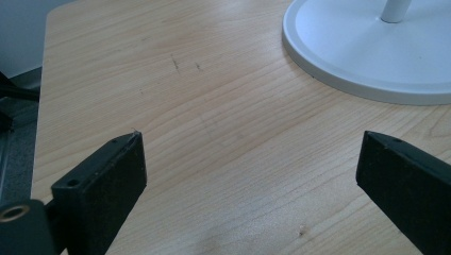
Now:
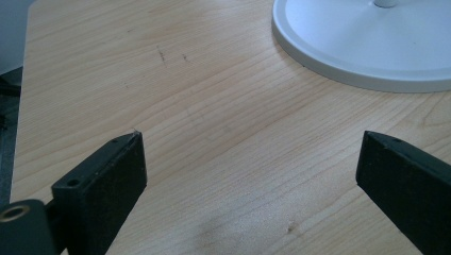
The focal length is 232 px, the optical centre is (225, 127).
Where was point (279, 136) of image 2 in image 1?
[290, 144]
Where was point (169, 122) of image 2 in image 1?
[183, 128]
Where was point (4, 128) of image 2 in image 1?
[11, 130]
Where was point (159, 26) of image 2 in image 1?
[172, 35]
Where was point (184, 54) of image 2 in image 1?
[197, 63]
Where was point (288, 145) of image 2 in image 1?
[299, 152]
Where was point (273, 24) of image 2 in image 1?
[284, 37]
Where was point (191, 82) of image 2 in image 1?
[205, 90]
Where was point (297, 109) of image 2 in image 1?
[307, 118]
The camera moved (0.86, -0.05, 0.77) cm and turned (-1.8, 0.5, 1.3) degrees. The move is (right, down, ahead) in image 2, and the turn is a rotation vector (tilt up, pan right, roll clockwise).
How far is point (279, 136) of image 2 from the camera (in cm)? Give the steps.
In image 1: (290, 144)
Lens distortion: small
With the camera's turn undone = (290, 144) rotated by (1.8, -0.5, -1.3) degrees = (288, 135)
Shift in x = 288 - 279 = 9 px, too small to triangulate
Depth ≈ 16.7 cm
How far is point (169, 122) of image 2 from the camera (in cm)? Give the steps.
In image 1: (183, 128)
Lens distortion: small
With the camera's turn undone = (183, 128) rotated by (1.8, -0.5, -1.3) degrees = (181, 122)
Shift in x = 181 - 169 = 12 px
Pixels from centre = 181 - 225 = -44 px
Depth = (focal length · move right - pixels from centre · move ahead) / shift = (232 · 0.86 - (-44) · 0.77) / 12 = (199.52 - (-33.88)) / 12 = 233.4 / 12 = 19.4 cm
